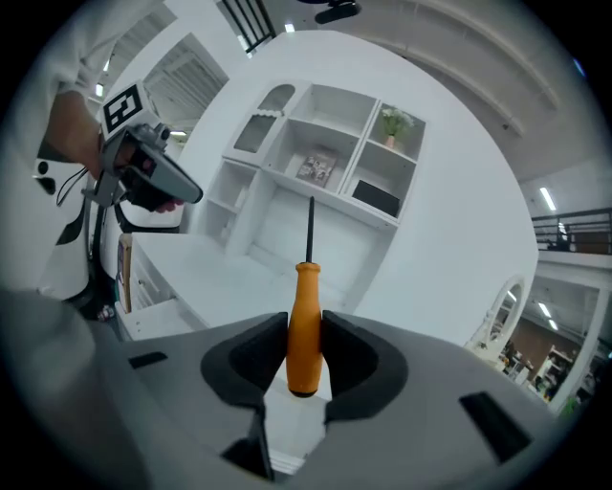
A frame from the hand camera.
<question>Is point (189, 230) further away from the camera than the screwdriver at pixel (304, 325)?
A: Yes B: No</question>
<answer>A: Yes</answer>
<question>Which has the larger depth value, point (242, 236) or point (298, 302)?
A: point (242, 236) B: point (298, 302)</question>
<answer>A: point (242, 236)</answer>
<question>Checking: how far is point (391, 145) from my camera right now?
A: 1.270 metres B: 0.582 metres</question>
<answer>B: 0.582 metres</answer>
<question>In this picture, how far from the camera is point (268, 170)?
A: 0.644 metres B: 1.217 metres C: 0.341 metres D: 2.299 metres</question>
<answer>A: 0.644 metres</answer>
